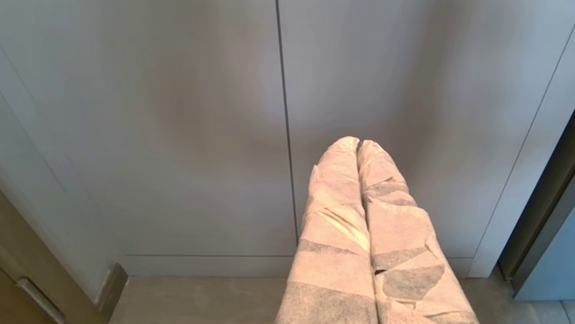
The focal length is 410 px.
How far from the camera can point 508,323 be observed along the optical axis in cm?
103.0

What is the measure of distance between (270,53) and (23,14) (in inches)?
14.13

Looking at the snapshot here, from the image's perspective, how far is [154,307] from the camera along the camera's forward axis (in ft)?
3.601

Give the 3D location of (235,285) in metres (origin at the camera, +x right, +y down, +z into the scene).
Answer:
(-0.145, 0.335, 1.144)

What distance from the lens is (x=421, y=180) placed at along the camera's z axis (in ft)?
2.863

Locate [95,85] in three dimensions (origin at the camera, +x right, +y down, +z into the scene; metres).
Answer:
(-0.323, -0.128, 0.733)

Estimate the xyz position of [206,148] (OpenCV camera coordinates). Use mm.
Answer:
(-158, -27, 829)

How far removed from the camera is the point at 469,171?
850mm

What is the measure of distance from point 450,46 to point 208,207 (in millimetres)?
597

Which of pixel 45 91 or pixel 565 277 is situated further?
pixel 565 277

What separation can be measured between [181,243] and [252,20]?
612mm

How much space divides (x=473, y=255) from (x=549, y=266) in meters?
0.176

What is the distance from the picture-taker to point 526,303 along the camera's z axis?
3.483ft

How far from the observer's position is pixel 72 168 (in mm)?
867

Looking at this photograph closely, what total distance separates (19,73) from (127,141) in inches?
7.71

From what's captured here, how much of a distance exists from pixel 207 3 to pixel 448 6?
355 mm

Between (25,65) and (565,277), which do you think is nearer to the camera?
(25,65)

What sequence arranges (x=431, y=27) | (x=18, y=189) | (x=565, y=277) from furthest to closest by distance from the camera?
1. (x=565, y=277)
2. (x=18, y=189)
3. (x=431, y=27)

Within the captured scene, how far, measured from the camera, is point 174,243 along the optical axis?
104.6 cm

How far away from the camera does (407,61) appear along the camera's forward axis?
684mm

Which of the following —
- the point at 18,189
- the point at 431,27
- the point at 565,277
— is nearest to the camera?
the point at 431,27

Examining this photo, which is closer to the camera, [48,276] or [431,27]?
[431,27]

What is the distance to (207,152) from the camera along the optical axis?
0.837 metres
